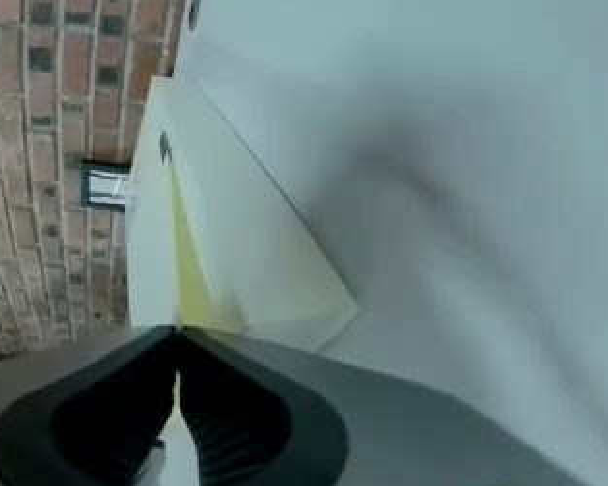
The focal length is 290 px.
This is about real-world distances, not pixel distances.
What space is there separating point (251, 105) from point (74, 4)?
37.5 cm

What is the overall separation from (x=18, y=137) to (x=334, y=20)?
54.8 centimetres

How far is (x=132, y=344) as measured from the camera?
0.083 metres

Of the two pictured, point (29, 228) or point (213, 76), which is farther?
point (29, 228)

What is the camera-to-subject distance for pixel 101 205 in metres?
0.492

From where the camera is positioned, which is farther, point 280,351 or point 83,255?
point 83,255

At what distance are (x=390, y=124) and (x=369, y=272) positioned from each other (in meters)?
0.064

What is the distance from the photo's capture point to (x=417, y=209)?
11.8 centimetres

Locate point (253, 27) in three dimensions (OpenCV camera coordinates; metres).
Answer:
(-0.028, -0.171, 0.196)

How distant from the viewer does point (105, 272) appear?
2.104 ft

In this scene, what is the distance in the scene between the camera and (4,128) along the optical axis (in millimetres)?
294

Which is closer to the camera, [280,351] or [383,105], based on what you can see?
[280,351]

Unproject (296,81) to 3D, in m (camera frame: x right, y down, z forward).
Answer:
(0.001, -0.097, 0.167)

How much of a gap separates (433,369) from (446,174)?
0.070m

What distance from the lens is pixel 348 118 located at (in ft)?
0.458

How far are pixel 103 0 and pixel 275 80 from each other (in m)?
0.375

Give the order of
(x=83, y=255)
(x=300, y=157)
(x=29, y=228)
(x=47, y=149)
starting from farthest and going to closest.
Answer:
(x=83, y=255), (x=29, y=228), (x=47, y=149), (x=300, y=157)

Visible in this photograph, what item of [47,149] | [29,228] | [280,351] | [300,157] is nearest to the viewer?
[280,351]

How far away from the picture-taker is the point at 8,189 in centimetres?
36.6

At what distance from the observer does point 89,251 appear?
572 mm

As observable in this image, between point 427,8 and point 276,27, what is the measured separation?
4.62 inches

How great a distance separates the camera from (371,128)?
0.130 meters

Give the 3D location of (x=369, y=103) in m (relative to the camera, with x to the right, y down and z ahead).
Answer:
(0.033, -0.061, 0.129)
